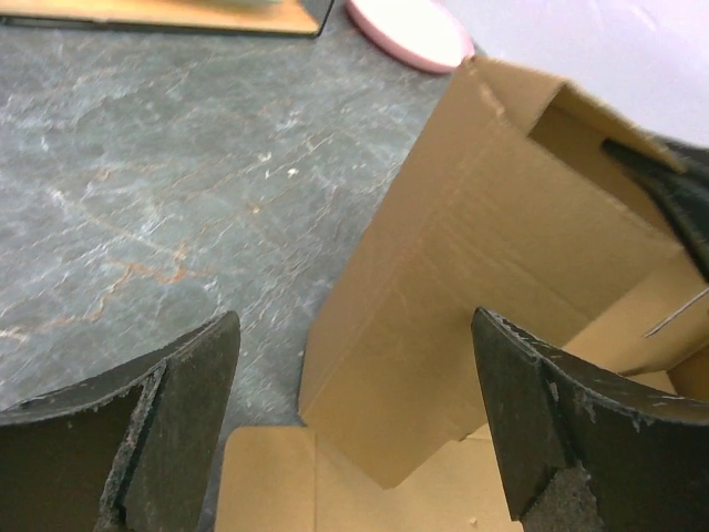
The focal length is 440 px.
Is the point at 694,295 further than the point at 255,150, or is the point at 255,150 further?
the point at 255,150

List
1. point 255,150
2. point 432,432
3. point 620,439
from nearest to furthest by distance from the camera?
point 620,439, point 432,432, point 255,150

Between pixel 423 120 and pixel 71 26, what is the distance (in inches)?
13.19

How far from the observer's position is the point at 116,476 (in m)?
0.08

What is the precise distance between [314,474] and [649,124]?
66.2cm

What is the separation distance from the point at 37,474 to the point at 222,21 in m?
0.43

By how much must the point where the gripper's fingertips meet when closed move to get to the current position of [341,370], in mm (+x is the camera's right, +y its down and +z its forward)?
(-7, 29, 50)

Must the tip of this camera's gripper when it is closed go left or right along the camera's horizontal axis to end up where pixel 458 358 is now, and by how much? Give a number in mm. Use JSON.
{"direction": "right", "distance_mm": 40}

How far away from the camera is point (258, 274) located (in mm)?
283

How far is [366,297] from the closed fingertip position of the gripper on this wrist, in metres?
0.04

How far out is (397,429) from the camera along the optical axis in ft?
0.68

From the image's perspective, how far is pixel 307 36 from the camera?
470 mm

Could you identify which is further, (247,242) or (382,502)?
(247,242)

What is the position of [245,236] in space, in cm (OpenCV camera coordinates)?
(-7.8, -2.1, 29.4)

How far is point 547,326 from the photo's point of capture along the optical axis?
0.15 meters

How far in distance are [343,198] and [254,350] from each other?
157mm

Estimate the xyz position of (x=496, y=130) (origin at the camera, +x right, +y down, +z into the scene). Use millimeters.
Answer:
(40, -41, 128)

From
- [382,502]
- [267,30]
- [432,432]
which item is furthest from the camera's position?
[267,30]

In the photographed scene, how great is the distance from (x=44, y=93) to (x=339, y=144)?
22.1 centimetres

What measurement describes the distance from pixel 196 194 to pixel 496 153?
0.23 meters

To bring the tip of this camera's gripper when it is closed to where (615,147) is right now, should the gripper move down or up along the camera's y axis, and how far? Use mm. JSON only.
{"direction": "up", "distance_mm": 67}

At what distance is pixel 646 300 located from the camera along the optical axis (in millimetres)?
302

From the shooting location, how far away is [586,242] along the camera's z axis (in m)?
0.13

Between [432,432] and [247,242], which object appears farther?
[247,242]

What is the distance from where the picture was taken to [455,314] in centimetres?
16.2

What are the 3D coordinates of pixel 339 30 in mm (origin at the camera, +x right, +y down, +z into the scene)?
(-26, -286, 521)

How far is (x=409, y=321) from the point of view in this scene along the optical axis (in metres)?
0.17
